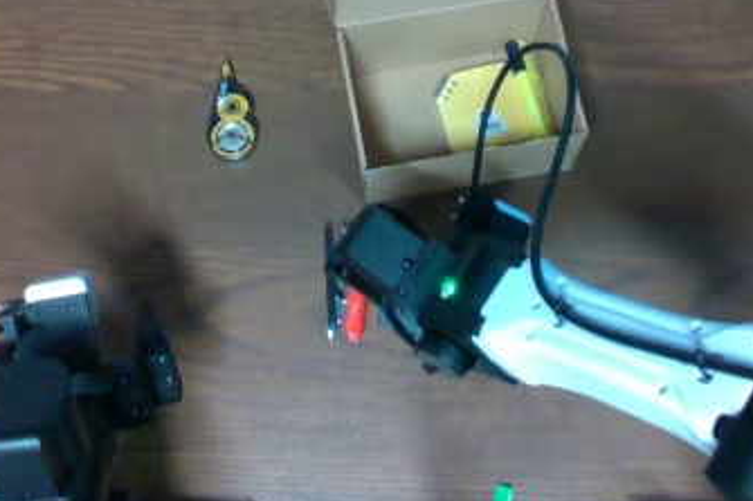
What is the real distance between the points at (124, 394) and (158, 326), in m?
0.053
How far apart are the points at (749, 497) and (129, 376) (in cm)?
45.1
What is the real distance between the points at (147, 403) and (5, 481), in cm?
15.7
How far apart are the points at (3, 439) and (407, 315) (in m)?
0.315
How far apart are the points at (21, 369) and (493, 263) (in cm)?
29.5
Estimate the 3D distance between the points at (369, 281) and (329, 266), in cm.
3.1
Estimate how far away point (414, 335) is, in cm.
79.1
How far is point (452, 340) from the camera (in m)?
0.611
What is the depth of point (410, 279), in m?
0.673
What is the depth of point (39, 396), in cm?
60.8
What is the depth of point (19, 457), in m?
0.584
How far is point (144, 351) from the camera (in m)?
0.752
